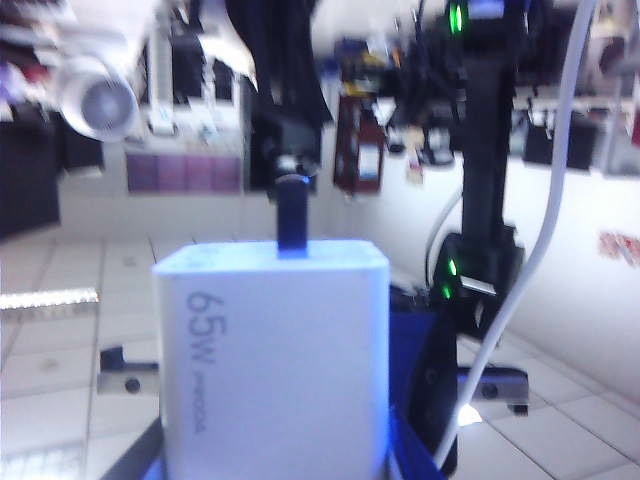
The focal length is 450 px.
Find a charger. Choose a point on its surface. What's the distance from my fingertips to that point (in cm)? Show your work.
Where the fingertips would meet: at (283, 415), depth ≈ 9.6 cm
Charger: at (271, 360), depth ≈ 7.8 cm
Ahead = object depth - fingertip depth = 7.8 - 9.6 = -1.8 cm
Right of the fingertips ≈ 0.0 cm
Down from the fingertips ≈ -1.6 cm
Straight-line distance = sqrt(ahead^2 + right^2 + down^2) = sqrt((-1.8)^2 + 0.0^2 + (-1.6)^2) = 2.4 cm
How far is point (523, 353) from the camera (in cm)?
393.1
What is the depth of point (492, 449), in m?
2.77
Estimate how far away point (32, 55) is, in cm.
119.9
